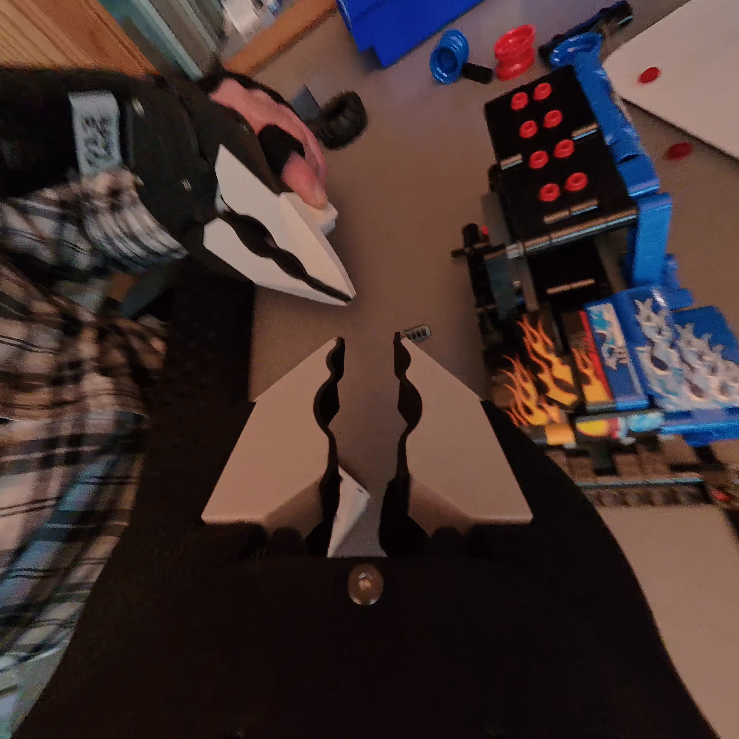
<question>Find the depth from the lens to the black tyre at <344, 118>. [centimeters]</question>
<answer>That's 32cm.</answer>
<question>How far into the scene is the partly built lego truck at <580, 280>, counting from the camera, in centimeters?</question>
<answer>I'd say 12cm.</answer>
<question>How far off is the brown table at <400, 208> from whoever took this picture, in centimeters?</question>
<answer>26cm or so.</answer>
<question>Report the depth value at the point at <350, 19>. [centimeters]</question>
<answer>32cm, roughly.</answer>
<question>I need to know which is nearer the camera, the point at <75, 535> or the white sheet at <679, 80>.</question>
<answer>It's the white sheet at <679, 80>.</answer>
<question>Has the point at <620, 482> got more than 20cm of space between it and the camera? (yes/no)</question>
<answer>no</answer>
